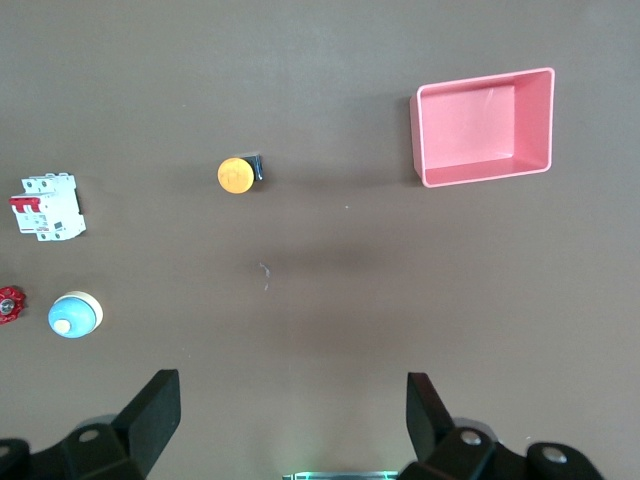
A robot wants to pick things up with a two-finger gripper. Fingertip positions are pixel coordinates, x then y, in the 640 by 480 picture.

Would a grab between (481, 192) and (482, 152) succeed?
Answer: Yes

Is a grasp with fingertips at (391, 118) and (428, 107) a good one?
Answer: No

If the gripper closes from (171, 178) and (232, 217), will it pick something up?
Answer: No

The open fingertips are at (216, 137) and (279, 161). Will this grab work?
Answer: No

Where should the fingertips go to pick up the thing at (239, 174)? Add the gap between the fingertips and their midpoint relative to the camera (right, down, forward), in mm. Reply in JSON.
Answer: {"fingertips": [[224, 151], [256, 193]], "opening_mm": 59, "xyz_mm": [-95, -80, 450]}

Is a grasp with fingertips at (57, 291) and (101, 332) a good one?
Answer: Yes

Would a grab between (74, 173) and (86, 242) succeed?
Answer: No

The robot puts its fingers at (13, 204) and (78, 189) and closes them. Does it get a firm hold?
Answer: Yes

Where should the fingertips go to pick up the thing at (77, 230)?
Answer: [[38, 172], [68, 240]]

